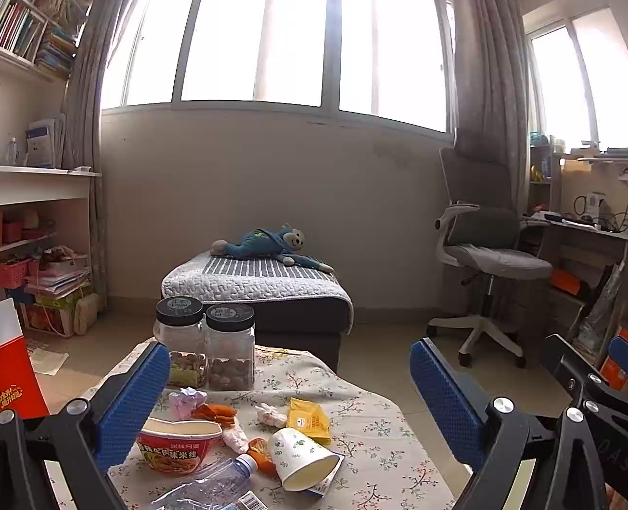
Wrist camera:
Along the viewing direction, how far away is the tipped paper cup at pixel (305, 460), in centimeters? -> Approx. 30.1 cm.
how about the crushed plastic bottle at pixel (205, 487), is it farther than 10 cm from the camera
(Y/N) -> Y.
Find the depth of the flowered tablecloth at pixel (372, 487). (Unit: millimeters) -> Approx. 324 mm.
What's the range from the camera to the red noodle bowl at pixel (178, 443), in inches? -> Approx. 11.4 in.
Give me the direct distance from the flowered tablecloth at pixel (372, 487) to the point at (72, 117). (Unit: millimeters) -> Approx. 1725 mm.
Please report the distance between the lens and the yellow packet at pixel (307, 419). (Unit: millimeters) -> Approx. 457 mm.
